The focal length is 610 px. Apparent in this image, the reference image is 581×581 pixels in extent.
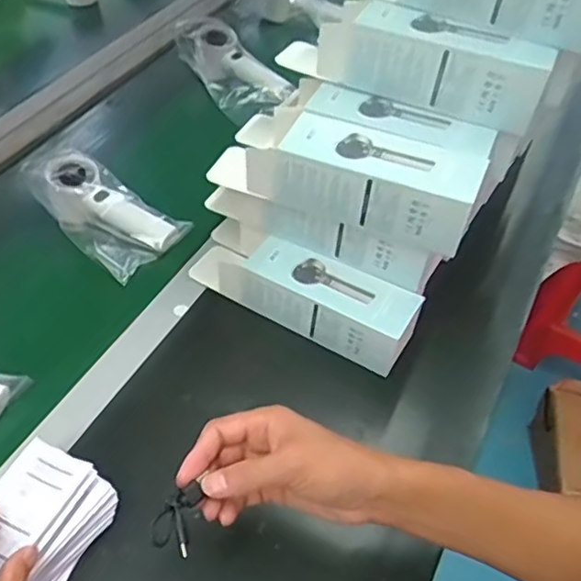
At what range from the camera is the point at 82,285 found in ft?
2.316

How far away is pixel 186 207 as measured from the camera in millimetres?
916

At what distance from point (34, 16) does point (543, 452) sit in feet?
5.206

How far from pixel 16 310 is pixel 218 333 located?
1.958 feet

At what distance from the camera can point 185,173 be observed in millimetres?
937

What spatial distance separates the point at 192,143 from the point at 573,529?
0.741m

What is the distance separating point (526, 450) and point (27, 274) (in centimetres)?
113.0

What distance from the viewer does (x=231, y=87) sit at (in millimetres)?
908

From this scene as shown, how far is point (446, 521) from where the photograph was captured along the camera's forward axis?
0.390 metres

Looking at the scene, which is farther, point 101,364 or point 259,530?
point 101,364

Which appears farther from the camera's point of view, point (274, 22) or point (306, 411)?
point (306, 411)

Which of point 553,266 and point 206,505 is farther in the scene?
point 553,266

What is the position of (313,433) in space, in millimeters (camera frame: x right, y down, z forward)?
(15, 93, 388)

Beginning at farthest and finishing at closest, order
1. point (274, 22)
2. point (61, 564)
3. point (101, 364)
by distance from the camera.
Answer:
point (274, 22), point (101, 364), point (61, 564)

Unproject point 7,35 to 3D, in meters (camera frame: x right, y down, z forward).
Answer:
(-0.730, -0.655, 1.591)

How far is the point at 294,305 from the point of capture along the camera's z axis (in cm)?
57.3

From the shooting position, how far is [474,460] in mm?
1381

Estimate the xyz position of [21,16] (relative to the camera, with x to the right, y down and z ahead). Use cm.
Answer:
(-67.7, -68.4, 155.5)

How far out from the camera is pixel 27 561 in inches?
14.23

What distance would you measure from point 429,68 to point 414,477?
1.099ft

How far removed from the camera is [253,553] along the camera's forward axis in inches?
17.76

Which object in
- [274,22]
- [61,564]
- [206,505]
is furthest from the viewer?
[274,22]

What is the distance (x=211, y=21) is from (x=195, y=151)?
19.1 cm
